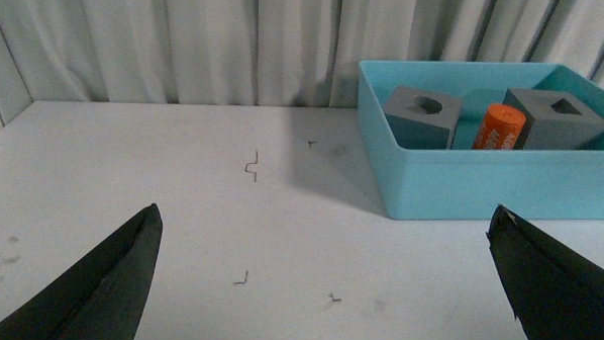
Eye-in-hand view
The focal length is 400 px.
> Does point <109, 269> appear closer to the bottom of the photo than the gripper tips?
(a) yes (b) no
a
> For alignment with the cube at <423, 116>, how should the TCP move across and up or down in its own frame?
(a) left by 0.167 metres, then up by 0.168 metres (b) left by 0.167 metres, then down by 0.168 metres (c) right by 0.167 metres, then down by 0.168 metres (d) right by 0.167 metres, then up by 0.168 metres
c
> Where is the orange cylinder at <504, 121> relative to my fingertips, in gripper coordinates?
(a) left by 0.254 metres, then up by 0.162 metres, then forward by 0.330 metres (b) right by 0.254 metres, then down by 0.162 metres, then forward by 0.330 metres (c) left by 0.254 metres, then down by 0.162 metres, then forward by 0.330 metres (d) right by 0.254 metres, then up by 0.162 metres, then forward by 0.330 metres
b
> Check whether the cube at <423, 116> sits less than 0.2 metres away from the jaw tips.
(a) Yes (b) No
b
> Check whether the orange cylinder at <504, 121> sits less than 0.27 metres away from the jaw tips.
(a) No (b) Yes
a
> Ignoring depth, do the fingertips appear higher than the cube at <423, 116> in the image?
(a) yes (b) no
b
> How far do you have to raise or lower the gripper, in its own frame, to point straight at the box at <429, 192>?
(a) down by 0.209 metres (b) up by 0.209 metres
a
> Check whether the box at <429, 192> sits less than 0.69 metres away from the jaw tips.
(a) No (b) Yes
b
